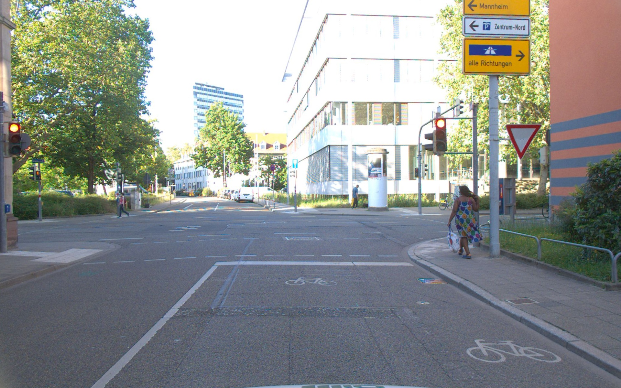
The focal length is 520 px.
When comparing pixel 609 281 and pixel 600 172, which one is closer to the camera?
pixel 609 281

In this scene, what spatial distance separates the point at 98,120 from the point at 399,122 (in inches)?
1010

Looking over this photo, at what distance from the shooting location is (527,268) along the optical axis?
9703mm

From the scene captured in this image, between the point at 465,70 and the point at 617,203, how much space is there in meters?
3.81

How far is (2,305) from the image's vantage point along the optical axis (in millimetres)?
7768

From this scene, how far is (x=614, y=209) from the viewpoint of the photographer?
29.0ft

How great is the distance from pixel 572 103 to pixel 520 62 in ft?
20.3

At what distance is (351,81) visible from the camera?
43.3 m

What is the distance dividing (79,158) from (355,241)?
3364 cm

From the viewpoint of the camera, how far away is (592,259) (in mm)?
8981

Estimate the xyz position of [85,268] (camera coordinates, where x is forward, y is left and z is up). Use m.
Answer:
(11.63, 5.12, -1.65)

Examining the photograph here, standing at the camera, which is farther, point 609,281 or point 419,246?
point 419,246

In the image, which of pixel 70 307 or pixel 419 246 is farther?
pixel 419 246

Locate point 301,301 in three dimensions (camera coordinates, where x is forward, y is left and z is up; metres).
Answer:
(7.49, 0.20, -1.51)

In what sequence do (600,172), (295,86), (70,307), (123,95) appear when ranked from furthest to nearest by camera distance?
(295,86)
(123,95)
(600,172)
(70,307)

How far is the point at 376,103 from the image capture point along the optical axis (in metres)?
47.8

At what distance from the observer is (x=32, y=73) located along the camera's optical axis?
29.1 m

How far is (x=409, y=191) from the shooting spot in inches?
1888

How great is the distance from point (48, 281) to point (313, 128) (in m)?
50.4

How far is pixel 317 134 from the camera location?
53.8 meters

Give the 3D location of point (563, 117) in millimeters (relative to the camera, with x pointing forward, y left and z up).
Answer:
(16677, -7911, 2226)

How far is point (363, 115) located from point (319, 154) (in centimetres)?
574

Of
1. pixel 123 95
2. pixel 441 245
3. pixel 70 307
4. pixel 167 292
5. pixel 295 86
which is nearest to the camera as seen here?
pixel 70 307
